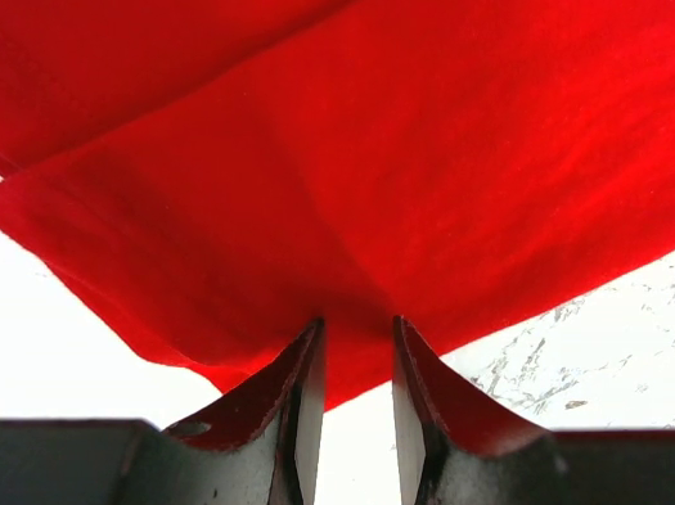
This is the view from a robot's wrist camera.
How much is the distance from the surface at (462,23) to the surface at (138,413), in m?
Looks like 0.152 metres.
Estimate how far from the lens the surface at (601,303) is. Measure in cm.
Estimated at 17.0 centimetres.
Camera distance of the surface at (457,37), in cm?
About 10.2 centimetres from the camera.
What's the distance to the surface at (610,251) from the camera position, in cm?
14.5 centimetres, roughly.
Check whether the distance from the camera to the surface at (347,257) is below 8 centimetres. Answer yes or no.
No.
